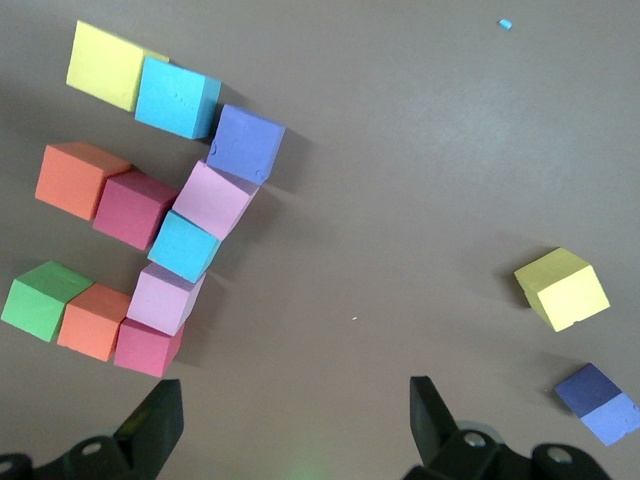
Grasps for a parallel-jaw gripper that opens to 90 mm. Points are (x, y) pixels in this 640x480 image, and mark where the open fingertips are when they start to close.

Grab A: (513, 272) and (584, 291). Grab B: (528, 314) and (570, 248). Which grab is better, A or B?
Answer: B

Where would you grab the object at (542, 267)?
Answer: [[530, 315], [582, 254]]

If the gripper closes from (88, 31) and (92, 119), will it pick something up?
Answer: No

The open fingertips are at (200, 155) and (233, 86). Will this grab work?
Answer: No

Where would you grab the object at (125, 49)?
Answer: [[140, 126], [162, 44]]

